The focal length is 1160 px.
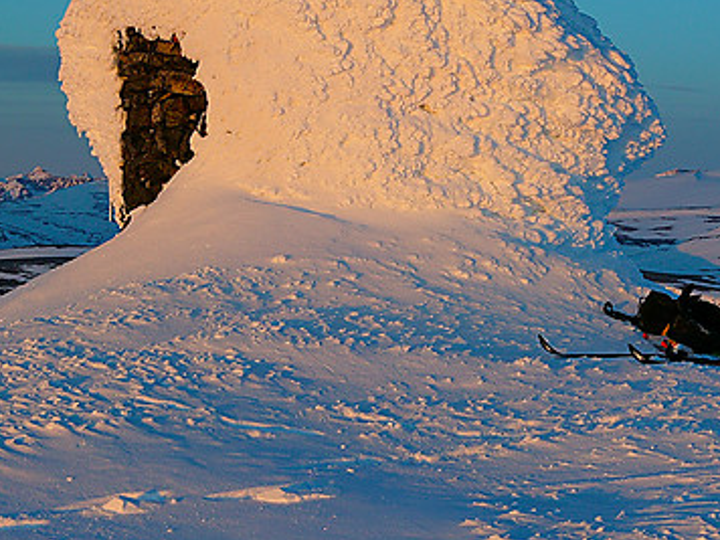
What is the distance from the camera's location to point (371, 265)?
60.9 feet

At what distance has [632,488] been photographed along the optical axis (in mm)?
9907

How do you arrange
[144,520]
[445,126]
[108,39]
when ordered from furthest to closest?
[108,39], [445,126], [144,520]

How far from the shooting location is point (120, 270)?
19278 mm

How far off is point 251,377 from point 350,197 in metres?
7.68

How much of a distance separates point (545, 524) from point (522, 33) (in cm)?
1382

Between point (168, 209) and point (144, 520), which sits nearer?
point (144, 520)

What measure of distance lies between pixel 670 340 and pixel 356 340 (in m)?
4.48

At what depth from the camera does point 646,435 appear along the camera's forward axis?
11804 millimetres

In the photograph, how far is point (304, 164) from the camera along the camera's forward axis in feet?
70.7

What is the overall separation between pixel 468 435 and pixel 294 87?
11108mm

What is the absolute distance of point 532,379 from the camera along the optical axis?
14.5 meters

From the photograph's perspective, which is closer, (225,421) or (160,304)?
(225,421)

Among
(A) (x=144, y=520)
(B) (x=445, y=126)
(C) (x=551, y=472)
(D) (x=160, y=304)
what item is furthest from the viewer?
(B) (x=445, y=126)

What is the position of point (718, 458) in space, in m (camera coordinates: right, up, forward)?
(3.42, -1.80, 10.85)

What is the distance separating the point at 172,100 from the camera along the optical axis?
82.9 ft

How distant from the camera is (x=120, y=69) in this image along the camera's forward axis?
84.2 ft

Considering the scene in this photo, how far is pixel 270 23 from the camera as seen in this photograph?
22216mm

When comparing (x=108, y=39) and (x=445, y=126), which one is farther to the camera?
(x=108, y=39)

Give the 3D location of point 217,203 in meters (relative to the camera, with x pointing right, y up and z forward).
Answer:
(-2.54, 1.22, 21.43)

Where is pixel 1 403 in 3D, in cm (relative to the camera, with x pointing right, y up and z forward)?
(-363, -135, 1249)

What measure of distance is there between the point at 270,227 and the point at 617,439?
31.2 ft

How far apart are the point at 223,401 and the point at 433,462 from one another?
2.88 metres
